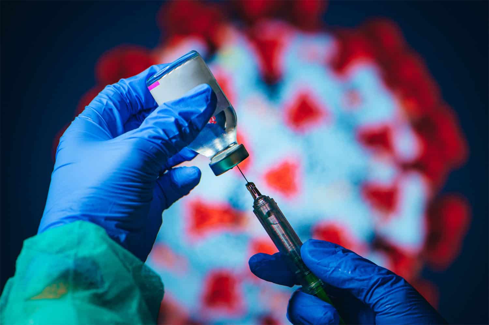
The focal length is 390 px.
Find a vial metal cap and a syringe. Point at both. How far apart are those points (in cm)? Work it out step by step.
Vial metal cap: pixel (228, 159), depth ≈ 19.4 cm
Syringe: pixel (286, 241), depth ≈ 20.2 cm
Offset in the image plane ≈ 5.2 cm
Depth offset = 20.2 − 19.4 = 0.8 cm
Distance = √(offset in the image plane² + depth offset²) = √(5.2² + 0.8²) = 5.3 cm
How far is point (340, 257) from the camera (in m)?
0.201
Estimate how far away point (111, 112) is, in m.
0.226
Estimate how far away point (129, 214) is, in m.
0.182
